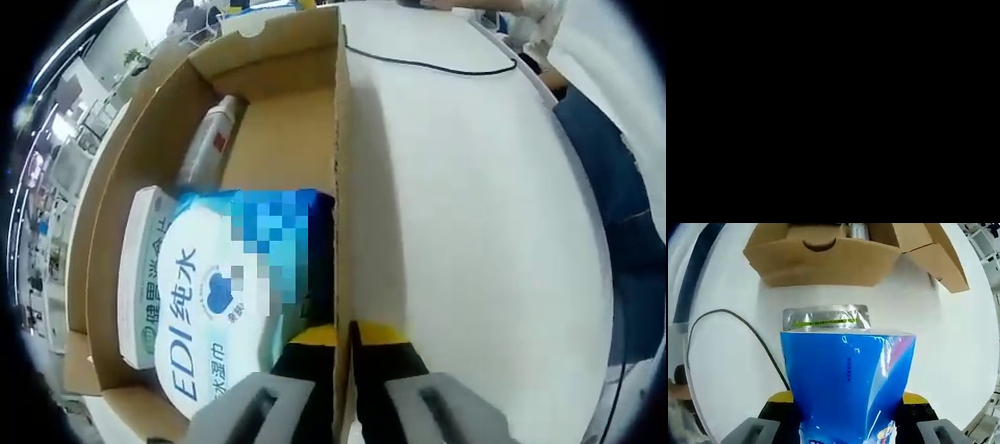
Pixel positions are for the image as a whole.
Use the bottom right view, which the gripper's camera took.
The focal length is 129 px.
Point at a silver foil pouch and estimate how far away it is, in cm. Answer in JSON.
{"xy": [826, 317], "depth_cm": 15.9}
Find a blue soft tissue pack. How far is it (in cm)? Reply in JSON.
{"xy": [846, 391], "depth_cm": 6.8}
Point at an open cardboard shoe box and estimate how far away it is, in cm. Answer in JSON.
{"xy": [822, 257], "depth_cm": 10.1}
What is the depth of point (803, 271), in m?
0.123
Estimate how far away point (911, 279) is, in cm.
18.7
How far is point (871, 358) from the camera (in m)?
0.066
